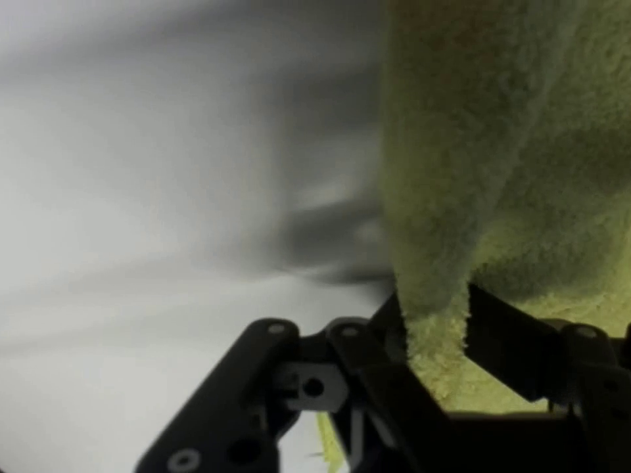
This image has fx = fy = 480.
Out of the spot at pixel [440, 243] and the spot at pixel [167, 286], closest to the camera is the spot at pixel [440, 243].
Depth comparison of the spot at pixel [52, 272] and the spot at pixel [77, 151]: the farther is the spot at pixel [52, 272].
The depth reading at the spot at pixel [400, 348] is 13 cm.
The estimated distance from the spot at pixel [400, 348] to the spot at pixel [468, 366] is 5 cm.
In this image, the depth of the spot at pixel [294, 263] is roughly 16 cm.
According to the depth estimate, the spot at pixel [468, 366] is 17 cm from the camera.
